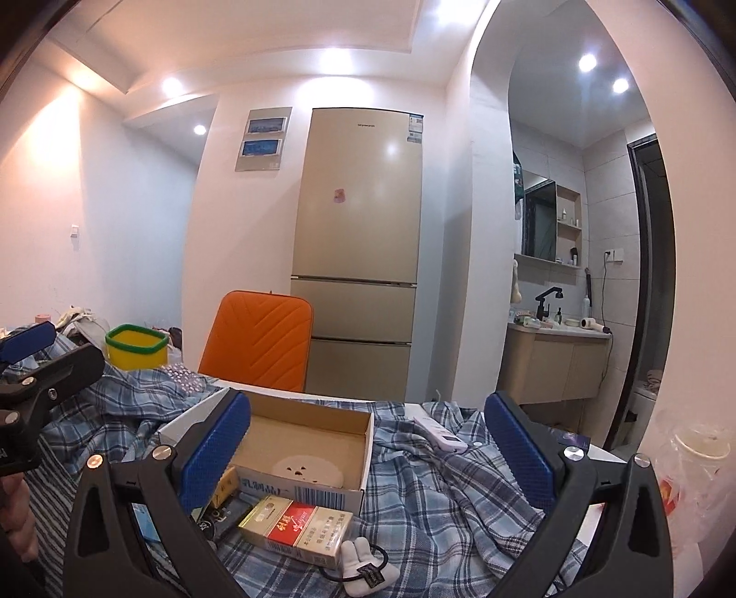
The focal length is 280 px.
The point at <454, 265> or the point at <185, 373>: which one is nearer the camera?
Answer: point at <185, 373>
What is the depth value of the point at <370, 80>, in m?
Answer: 1.54
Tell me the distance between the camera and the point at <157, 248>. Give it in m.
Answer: 2.58
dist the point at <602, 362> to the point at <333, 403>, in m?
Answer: 1.72
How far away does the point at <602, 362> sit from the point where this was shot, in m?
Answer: 1.29
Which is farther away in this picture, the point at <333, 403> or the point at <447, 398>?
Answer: point at <447, 398>
